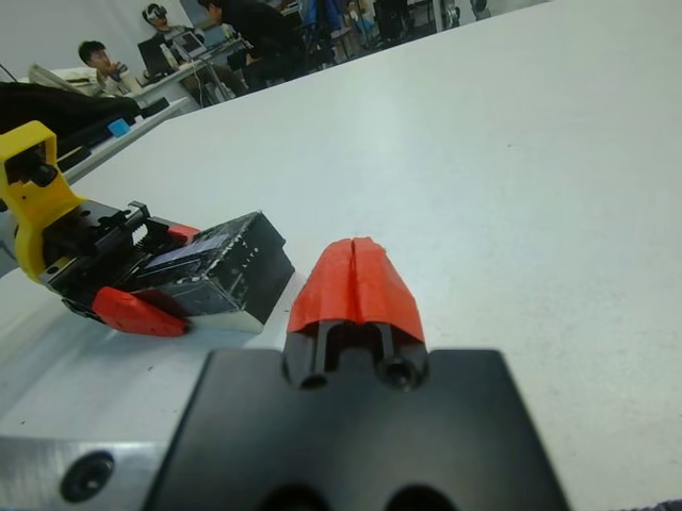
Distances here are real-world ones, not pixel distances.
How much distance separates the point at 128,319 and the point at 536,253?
0.221 metres

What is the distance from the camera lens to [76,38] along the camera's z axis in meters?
2.369

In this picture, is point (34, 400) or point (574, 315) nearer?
point (574, 315)

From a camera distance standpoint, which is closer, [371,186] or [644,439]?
[644,439]

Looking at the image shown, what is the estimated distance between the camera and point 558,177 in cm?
17.0

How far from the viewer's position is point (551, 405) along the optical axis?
0.097 metres

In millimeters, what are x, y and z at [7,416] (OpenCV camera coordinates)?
(-215, 88, 190)

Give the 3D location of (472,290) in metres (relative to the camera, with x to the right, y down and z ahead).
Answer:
(0.052, 0.006, 0.138)

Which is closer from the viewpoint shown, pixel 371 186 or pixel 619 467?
pixel 619 467

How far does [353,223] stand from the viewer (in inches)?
8.15

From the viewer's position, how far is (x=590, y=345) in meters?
0.105

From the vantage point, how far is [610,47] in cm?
27.3

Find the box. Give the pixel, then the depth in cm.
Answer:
(242,266), 16.2 cm

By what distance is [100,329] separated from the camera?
223mm

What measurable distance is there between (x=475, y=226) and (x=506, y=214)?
16mm

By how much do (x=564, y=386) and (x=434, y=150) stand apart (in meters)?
0.192

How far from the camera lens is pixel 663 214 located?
13.1 cm

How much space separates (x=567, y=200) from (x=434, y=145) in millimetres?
119
